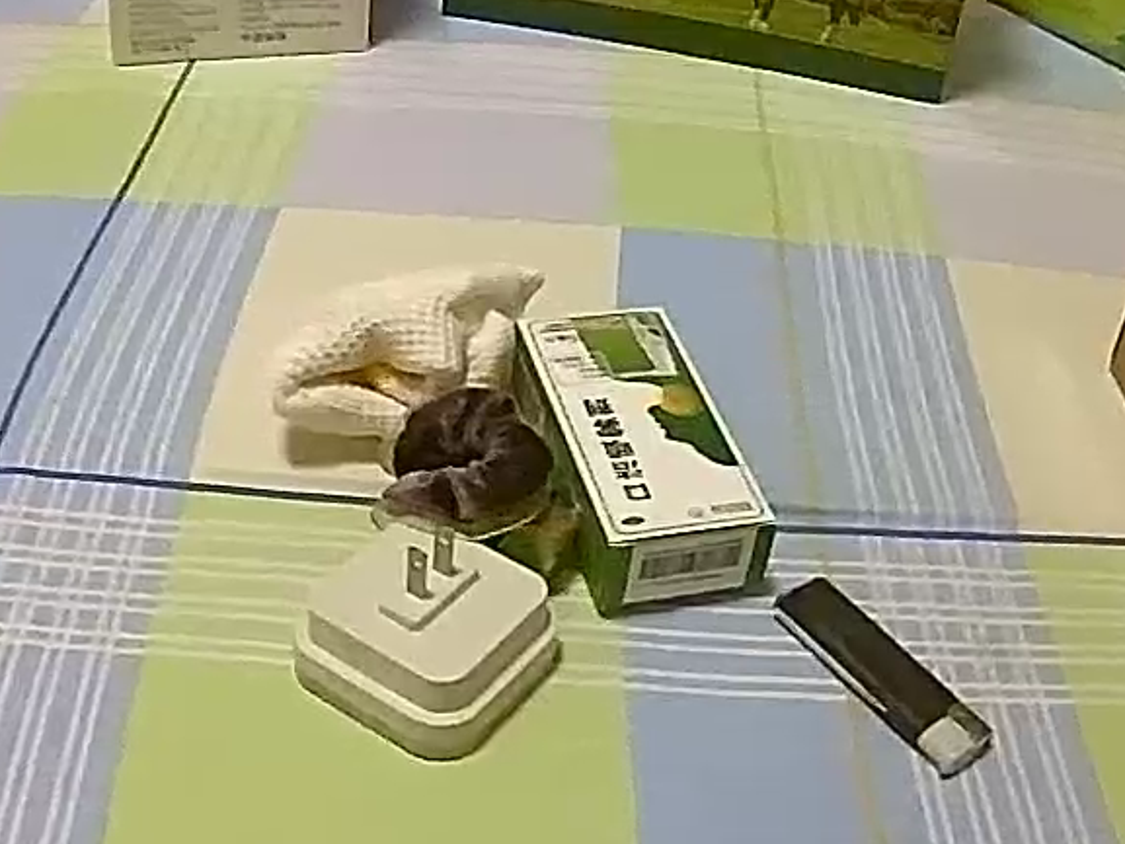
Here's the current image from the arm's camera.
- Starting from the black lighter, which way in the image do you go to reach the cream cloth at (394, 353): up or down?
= up
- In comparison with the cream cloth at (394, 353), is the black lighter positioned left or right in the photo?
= right
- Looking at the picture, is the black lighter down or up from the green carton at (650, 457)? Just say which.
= down
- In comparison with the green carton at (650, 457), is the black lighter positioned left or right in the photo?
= right
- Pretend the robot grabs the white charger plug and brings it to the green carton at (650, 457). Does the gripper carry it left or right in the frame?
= right
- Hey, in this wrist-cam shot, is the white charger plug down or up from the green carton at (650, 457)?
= down
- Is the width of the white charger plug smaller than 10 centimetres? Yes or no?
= yes
